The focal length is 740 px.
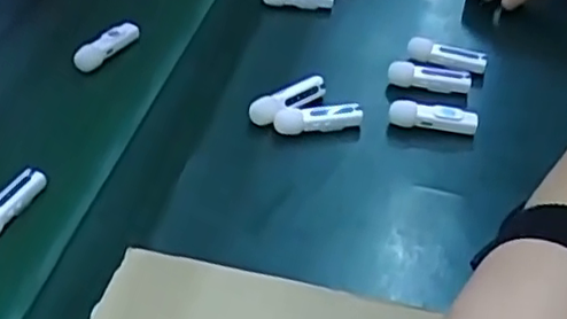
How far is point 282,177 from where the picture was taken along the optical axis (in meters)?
0.513

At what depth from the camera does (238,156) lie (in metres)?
0.514

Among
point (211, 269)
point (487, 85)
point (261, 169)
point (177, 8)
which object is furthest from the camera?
point (177, 8)

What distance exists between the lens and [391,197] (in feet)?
1.638

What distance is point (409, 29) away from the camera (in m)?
0.640

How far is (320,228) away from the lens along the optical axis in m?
0.479

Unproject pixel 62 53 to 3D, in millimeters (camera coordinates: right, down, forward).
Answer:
(-194, -94, 654)

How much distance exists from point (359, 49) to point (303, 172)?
0.157 m

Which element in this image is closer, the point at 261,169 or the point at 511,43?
the point at 261,169

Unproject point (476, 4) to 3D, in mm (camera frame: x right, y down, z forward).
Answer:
(174, -140, 658)

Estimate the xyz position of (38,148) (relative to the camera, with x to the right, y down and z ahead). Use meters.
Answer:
(-0.175, -0.008, 0.533)

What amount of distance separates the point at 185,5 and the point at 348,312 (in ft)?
1.262

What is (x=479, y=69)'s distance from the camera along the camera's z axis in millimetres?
592

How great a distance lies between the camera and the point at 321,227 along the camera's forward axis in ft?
1.575

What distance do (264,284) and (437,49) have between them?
286mm

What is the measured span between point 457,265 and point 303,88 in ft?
0.604

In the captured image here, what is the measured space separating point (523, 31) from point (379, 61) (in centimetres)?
13.9

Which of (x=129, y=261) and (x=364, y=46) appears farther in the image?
(x=364, y=46)

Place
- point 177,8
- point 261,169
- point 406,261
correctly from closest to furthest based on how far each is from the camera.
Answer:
point 406,261
point 261,169
point 177,8

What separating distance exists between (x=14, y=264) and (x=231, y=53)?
25.8cm

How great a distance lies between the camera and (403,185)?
50.7 centimetres

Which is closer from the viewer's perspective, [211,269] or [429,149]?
[211,269]

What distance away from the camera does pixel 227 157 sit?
0.507 m
